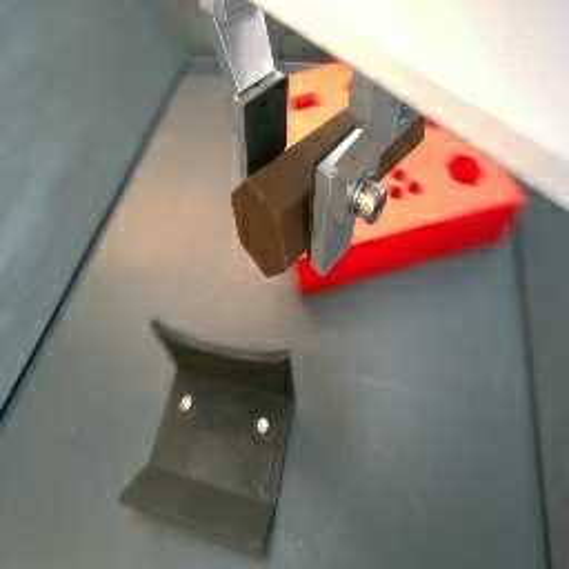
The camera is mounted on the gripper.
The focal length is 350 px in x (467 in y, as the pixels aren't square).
Of the point at [463, 530] and the point at [527, 334], the more distant from the viewpoint is the point at [527, 334].
The distance from the camera to the point at [345, 238] is 128 millimeters.
The distance between the lens and the point at [41, 456] is 329 millimeters.
The camera sees the point at [361, 221] at a depth of 348 millimeters.
Seen from the camera, the point at [410, 254] lies at a depth of 365 millimeters.
Seen from the camera, the point at [185, 127] lies at a depth of 518 millimeters.
Between the point at [410, 254] and the point at [345, 238], the distance is 263 millimeters.
